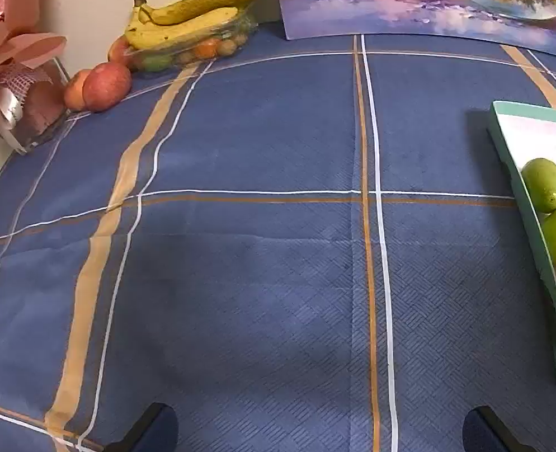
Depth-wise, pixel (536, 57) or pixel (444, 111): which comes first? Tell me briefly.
The nearer one is pixel (444, 111).
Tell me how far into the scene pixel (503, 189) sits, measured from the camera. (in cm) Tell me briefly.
It's 22.2 cm away.
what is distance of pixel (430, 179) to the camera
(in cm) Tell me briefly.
It's 24.0 cm away.
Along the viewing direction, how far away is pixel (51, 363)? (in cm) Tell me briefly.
Close to 22.4 cm.
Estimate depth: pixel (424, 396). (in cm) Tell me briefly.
Close to 15.5 cm.
